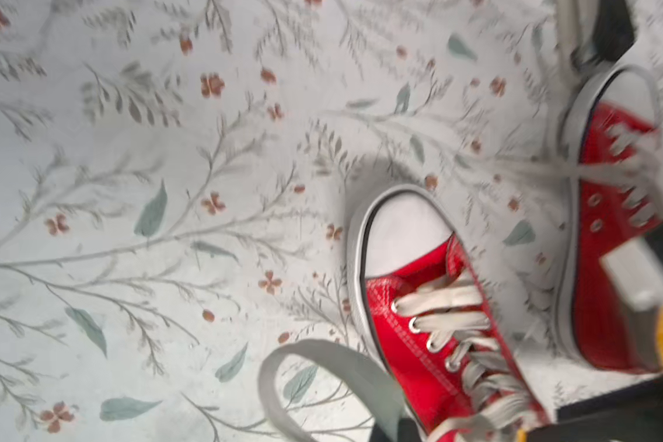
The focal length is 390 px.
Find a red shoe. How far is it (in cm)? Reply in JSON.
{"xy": [604, 334], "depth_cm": 28.1}
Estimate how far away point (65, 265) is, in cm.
23.4
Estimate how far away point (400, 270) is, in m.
0.253
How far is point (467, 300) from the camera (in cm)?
24.8
